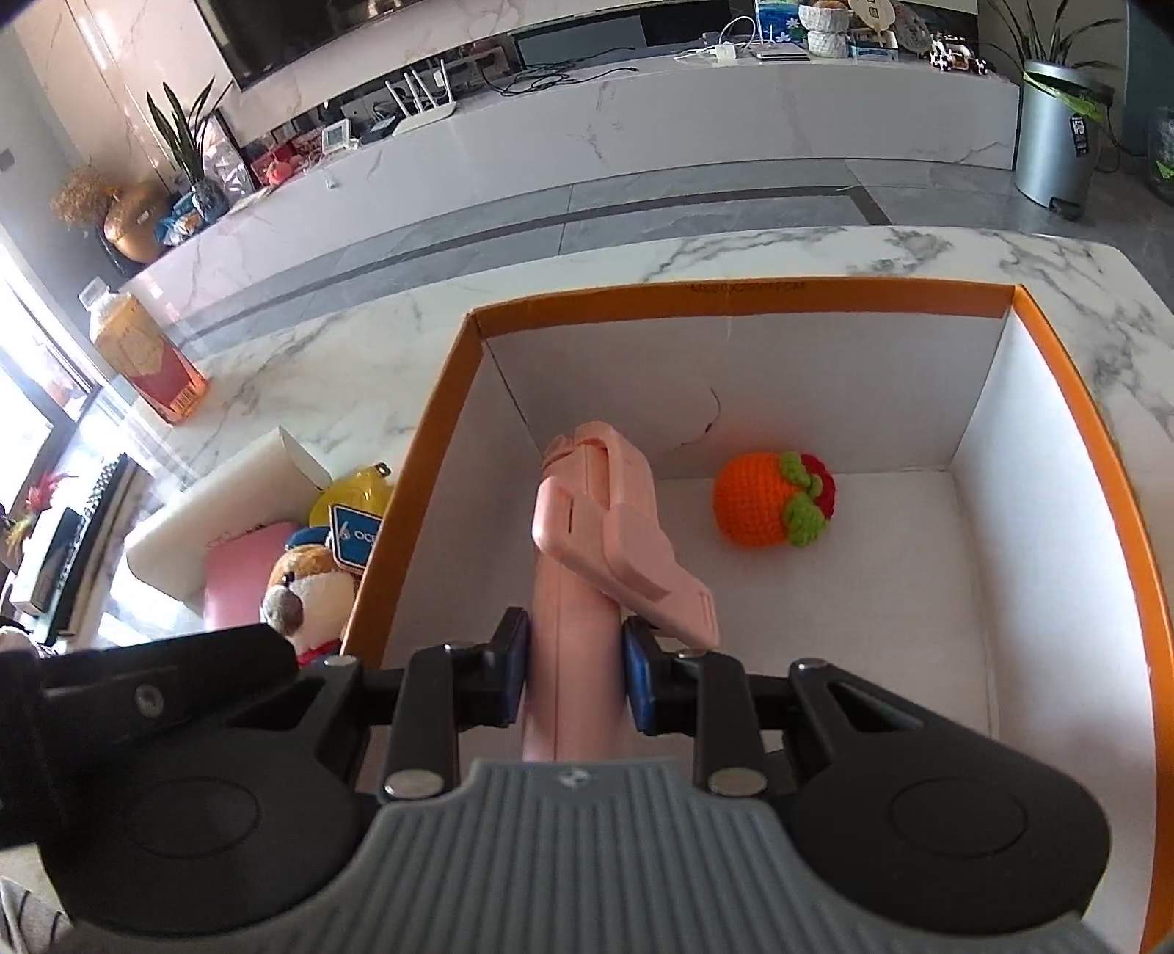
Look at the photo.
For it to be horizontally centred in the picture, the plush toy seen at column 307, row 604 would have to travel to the right.
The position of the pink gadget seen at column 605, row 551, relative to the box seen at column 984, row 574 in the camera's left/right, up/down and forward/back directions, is 171mm to the left, 23mm up and 71mm back.
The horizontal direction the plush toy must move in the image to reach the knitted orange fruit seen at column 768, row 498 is right.
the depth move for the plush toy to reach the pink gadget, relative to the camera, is closer
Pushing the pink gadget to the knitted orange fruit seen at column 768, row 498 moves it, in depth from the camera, farther
